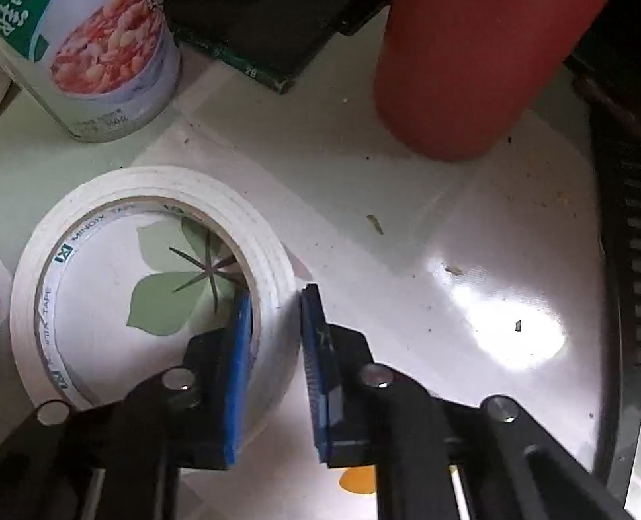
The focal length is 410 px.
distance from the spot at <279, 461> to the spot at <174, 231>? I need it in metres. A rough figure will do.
My estimate is 0.09 m.
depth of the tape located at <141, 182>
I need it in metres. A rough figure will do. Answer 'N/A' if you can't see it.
It's 0.13 m away.
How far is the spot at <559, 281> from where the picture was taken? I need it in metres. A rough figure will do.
About 0.14 m from the camera.
